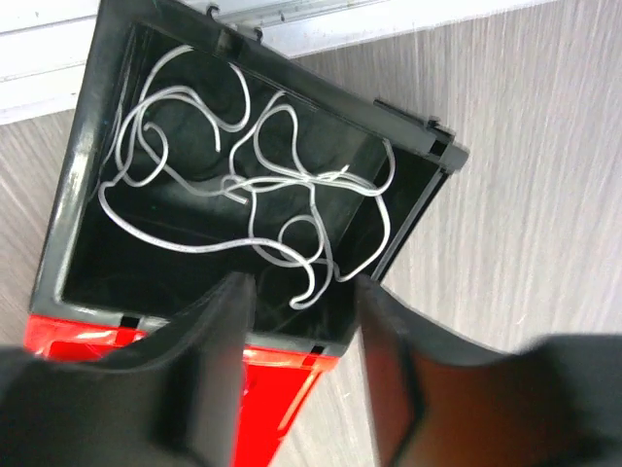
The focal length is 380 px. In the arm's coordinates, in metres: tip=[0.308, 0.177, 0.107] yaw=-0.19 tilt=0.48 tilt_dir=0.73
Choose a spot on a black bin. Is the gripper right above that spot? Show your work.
Black bin: at (72, 204)
Going straight down, the gripper lands at: (257, 194)
Error right in the image ~ -0.075 m
Error up in the image ~ 0.035 m, after correcting for the viewing angle (in raw pixels, the point is below the landing spot)
Image right, in the arm's axes = (cos(yaw), sin(yaw)) = (cos(-0.19), sin(-0.19)) = (0.982, -0.189)
Image up, in the arm's axes = (-sin(yaw), cos(yaw)) = (0.189, 0.982)
Move = error right * image right + error up * image up = -0.075 * (0.982, -0.189) + 0.035 * (0.189, 0.982) = (-0.067, 0.049) m
New position = tip + move = (0.308, 0.177) + (-0.067, 0.049) = (0.241, 0.226) m
Distance to move = sqrt((-0.067)**2 + 0.049**2) = 0.083 m
Lined up (within 0.02 m)? 0.083 >= 0.02, so no
